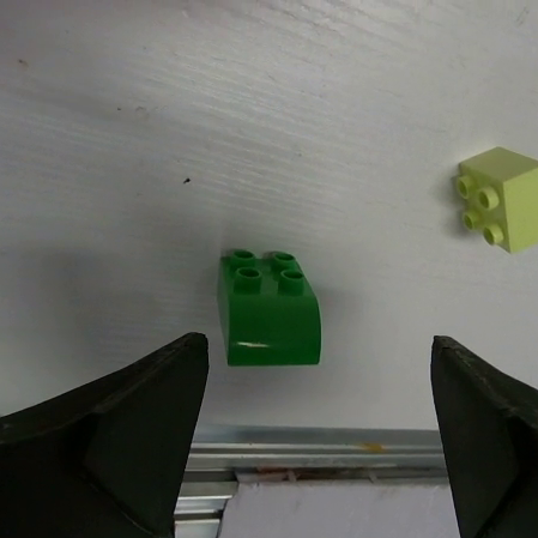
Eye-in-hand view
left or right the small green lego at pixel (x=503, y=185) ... right
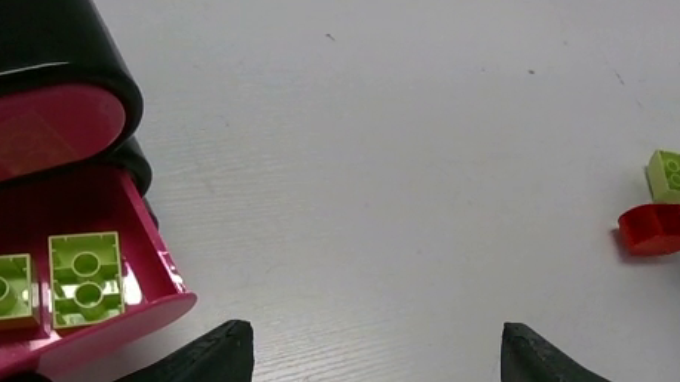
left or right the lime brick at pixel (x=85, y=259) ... left
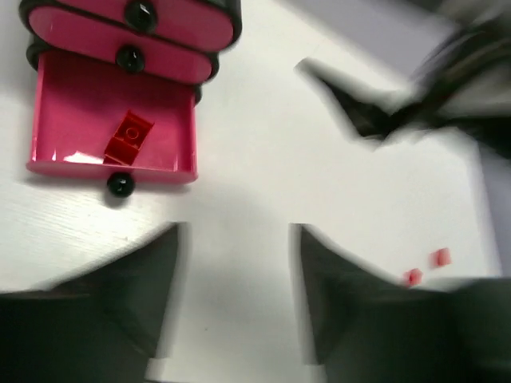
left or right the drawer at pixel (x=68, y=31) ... left
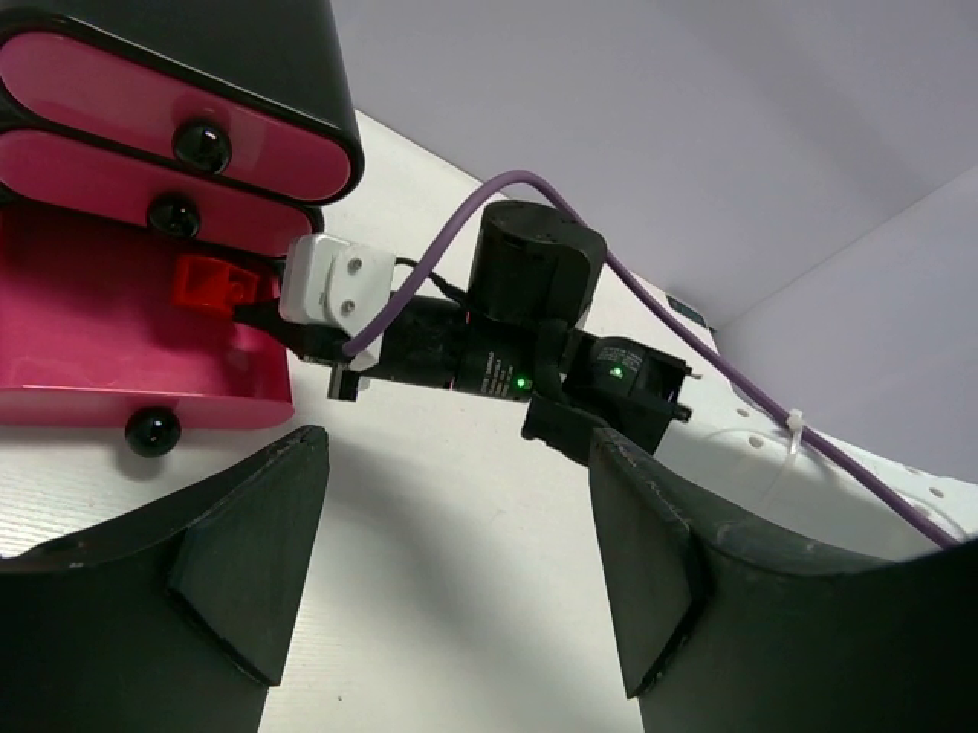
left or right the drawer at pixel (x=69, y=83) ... left
